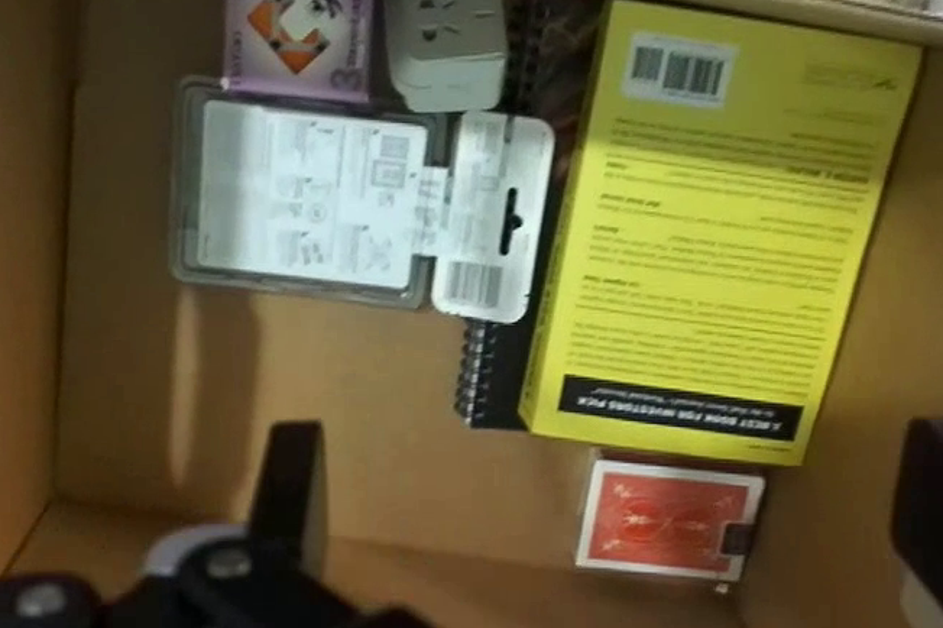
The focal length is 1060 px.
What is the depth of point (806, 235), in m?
0.496
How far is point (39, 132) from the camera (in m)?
0.455
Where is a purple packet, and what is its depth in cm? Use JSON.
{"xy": [298, 22], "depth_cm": 44.3}
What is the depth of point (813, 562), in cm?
52.5
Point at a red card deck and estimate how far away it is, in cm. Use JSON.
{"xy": [670, 523], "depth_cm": 57.5}
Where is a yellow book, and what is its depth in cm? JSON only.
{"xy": [719, 232], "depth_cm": 49.5}
